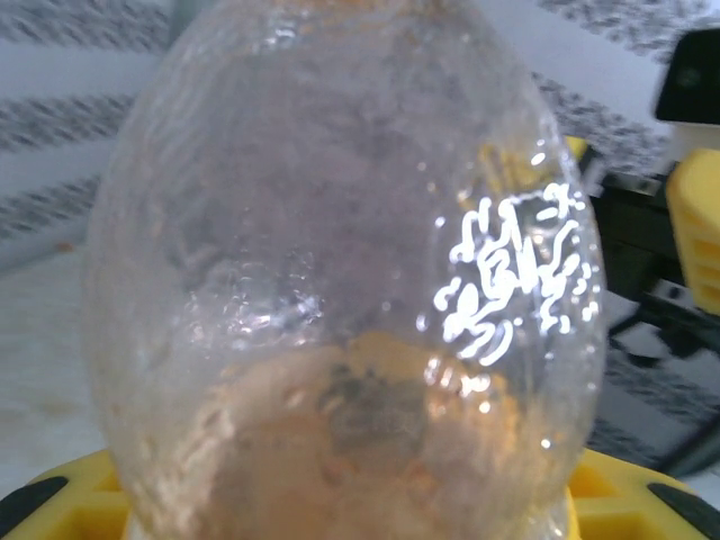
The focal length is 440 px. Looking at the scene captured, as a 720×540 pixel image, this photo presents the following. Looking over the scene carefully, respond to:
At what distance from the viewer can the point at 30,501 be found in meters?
0.058

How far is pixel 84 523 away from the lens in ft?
0.189

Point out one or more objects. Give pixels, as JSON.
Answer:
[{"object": "bottle", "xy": [338, 281]}]

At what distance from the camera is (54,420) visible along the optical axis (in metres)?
0.480

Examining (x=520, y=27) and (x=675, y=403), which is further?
(x=675, y=403)

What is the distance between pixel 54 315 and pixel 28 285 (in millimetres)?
69

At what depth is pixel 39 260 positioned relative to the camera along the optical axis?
66.2 centimetres

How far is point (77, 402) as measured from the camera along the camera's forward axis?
507 mm

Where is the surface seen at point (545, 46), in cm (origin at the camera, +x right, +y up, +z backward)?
(24.3, 28.6, -55.2)

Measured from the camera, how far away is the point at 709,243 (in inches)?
5.25

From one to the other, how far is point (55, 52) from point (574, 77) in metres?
0.645

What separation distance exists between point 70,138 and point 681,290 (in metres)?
0.718

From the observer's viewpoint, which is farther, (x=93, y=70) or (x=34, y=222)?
(x=34, y=222)

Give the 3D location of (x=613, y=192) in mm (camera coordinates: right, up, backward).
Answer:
(138, 43, -231)

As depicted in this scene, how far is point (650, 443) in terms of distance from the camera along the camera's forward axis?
2.278ft

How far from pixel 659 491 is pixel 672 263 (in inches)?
7.13

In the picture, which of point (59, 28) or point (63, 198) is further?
point (63, 198)

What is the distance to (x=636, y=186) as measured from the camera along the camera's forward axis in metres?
0.224
